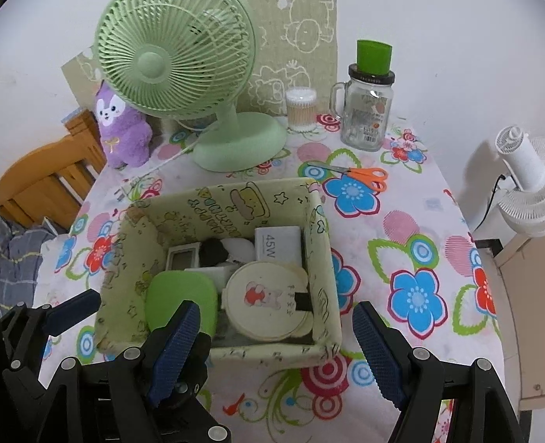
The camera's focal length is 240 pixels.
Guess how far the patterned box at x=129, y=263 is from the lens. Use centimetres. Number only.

20.8

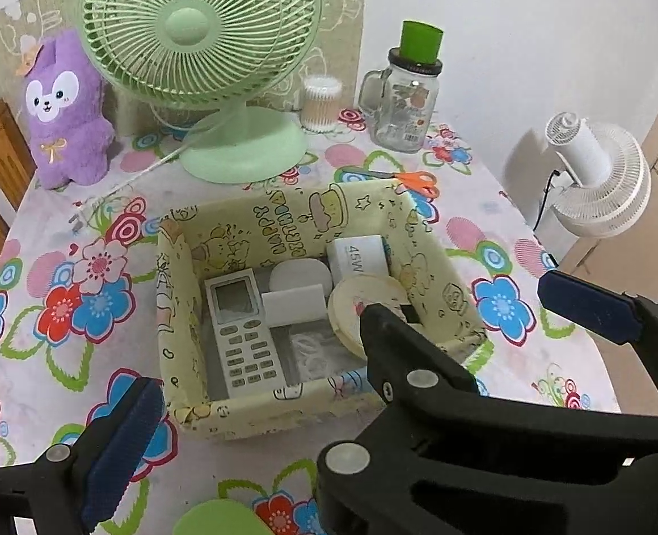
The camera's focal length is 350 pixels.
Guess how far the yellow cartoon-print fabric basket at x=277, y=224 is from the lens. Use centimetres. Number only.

27.7

